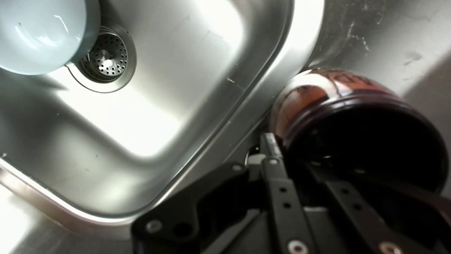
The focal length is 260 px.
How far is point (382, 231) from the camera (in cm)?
7.6
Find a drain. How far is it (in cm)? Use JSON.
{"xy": [104, 71], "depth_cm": 41.3}
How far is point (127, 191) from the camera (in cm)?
36.0
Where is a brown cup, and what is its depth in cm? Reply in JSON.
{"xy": [360, 108], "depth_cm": 13.3}
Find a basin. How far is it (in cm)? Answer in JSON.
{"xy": [105, 140], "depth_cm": 42.8}
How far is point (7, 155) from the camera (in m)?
0.307
